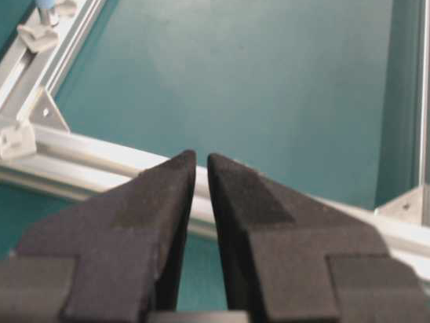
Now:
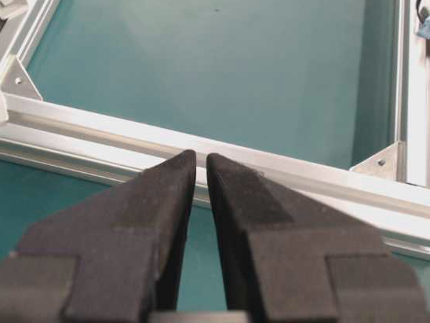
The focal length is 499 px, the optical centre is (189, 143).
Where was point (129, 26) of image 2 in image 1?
[155, 61]
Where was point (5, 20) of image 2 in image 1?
[36, 53]
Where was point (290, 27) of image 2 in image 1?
[314, 66]
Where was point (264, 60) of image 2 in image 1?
[288, 99]
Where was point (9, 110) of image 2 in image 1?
[37, 142]
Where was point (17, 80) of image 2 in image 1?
[45, 112]
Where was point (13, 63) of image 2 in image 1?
[42, 95]
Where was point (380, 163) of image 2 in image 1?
[404, 208]
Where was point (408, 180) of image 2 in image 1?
out of view
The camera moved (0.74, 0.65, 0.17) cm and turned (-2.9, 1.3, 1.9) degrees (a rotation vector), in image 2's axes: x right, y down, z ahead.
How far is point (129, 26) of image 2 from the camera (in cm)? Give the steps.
In image 1: (155, 61)
Lens distortion: small
With the camera's turn undone = (155, 61) rotated by (2.9, -1.3, -1.9) degrees = (140, 36)
Parallax in x = 140 - 129 = 11 px
Pixels from centre = 140 - 189 = -49 px
Depth = (focal length · move right - pixels from centre · move ahead) / parallax = (499 · 0.74 - (-49) · 0.17) / 11 = (369.26 - (-8.33)) / 11 = 377.59 / 11 = 34.3 cm
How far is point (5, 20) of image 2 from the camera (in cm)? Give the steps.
In image 1: (36, 53)
Lens distortion: small
With the camera's turn undone = (36, 53) rotated by (2.9, -1.3, -1.9) degrees = (18, 31)
Parallax in x = 18 - 5 = 13 px
Pixels from centre = 18 - 189 = -171 px
Depth = (focal length · move right - pixels from centre · move ahead) / parallax = (499 · 0.74 - (-171) · 0.17) / 13 = (369.26 - (-29.07)) / 13 = 398.33 / 13 = 30.6 cm
